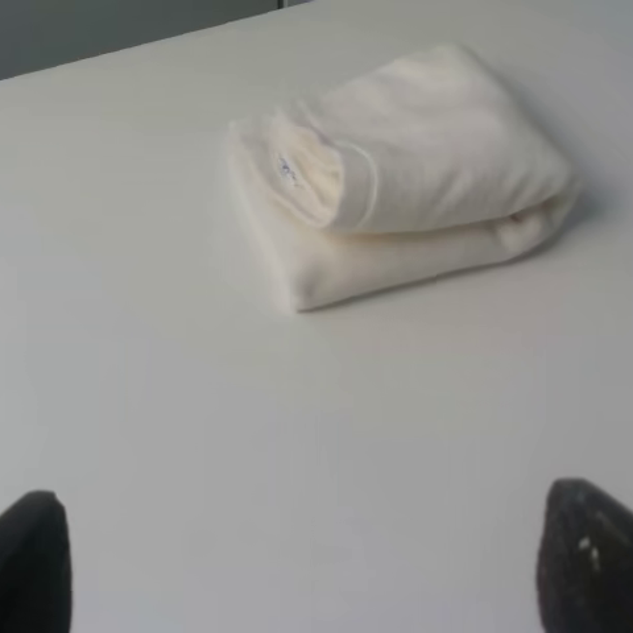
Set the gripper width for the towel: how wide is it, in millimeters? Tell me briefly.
About 181 millimetres.
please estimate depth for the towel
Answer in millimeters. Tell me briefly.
I'd say 448 millimetres.
